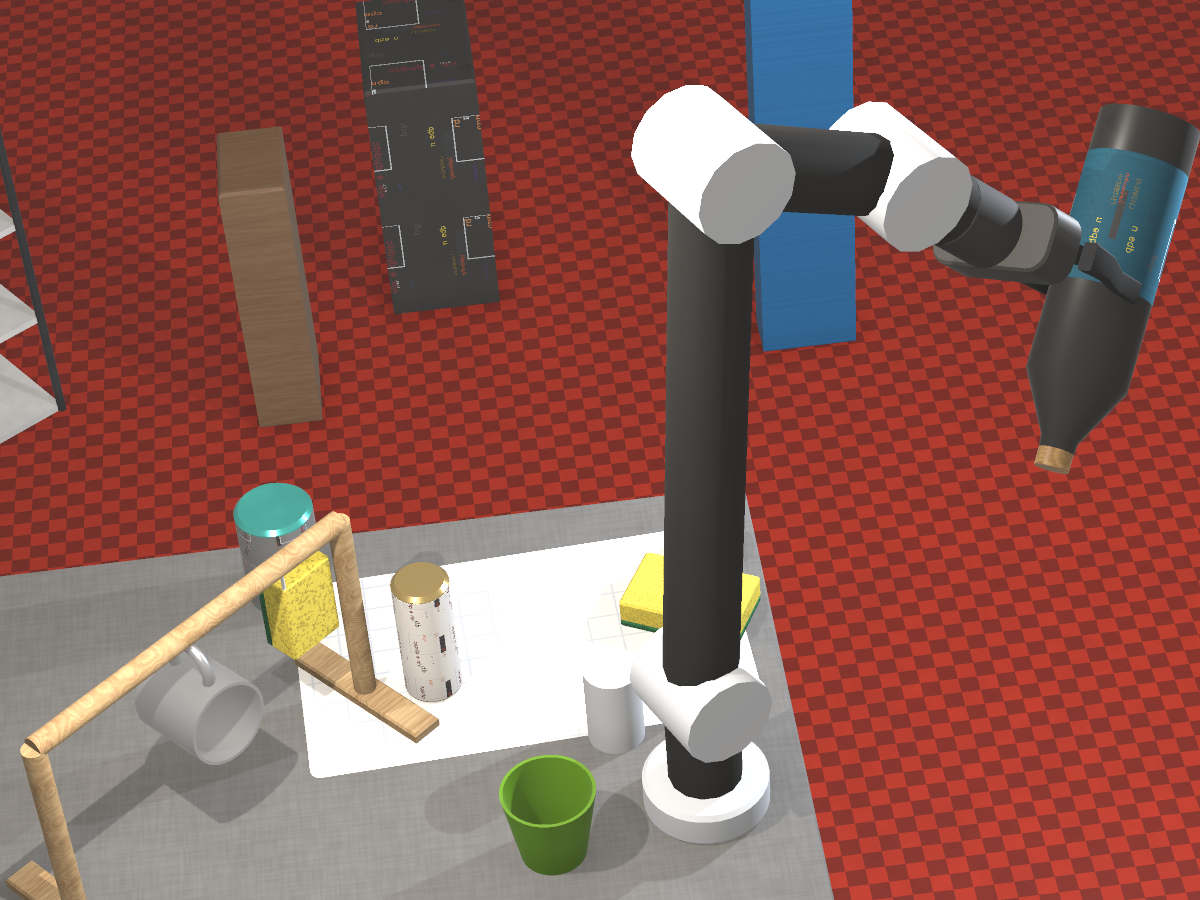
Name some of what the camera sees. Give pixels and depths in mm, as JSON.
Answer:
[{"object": "mug", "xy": [201, 707], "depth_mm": 2603}, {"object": "bottle", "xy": [1081, 306], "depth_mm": 2580}]

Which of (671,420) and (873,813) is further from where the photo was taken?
(873,813)

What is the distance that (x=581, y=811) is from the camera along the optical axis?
8.577ft

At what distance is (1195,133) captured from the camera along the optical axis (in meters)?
2.614

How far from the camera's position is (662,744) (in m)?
2.722

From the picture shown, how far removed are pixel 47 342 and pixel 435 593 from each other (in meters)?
1.726

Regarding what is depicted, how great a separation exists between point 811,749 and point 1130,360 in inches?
52.31

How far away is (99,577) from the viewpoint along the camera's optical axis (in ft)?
9.782

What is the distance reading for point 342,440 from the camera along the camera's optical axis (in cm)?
432.3

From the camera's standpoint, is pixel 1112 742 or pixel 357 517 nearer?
pixel 1112 742

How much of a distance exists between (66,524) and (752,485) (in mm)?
939

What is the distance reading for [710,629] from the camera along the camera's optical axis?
100.00 inches

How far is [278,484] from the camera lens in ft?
9.513

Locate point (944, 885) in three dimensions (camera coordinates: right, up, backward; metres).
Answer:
(0.407, -0.515, -3.652)

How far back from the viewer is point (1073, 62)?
489.5cm

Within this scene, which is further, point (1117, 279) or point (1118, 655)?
point (1118, 655)

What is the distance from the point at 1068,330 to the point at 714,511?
0.356 m

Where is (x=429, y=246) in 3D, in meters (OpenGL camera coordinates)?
(-0.245, 0.293, -4.448)
